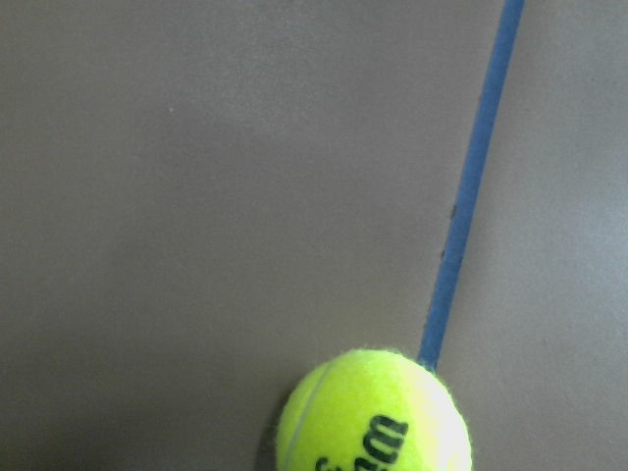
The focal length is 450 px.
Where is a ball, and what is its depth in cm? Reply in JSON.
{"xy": [369, 411], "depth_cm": 13.9}
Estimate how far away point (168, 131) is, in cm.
18.4
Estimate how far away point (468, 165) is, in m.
0.213
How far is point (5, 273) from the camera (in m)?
0.171
